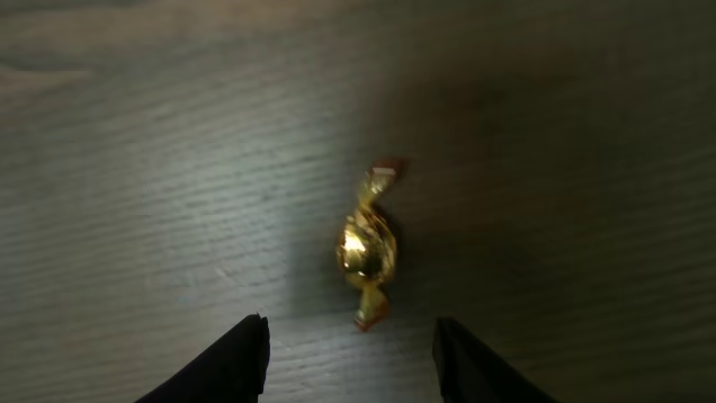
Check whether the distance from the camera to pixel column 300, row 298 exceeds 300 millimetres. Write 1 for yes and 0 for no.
0
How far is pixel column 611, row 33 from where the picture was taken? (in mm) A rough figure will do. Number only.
129
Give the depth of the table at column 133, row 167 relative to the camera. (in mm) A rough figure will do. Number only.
135
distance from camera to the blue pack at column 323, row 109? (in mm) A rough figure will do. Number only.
Not in the image
